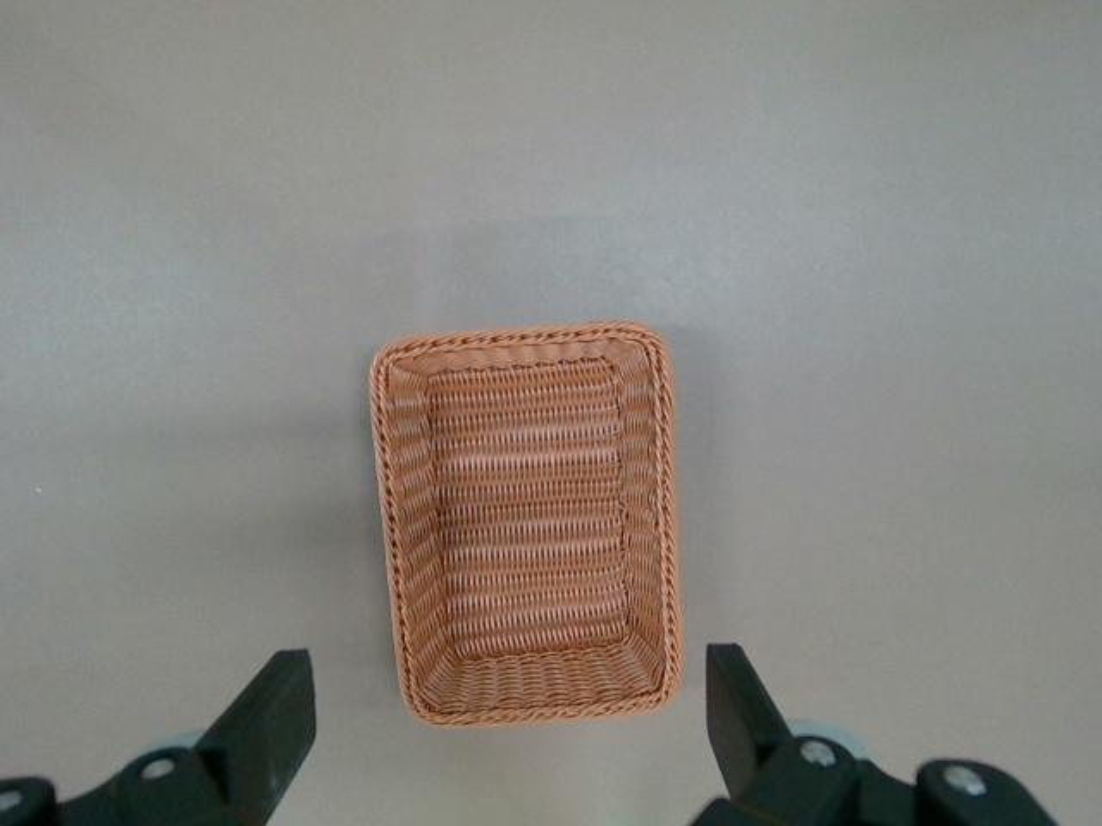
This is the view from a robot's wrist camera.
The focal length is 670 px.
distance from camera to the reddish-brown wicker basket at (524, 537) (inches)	24.3
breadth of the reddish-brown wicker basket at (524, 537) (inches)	9.5
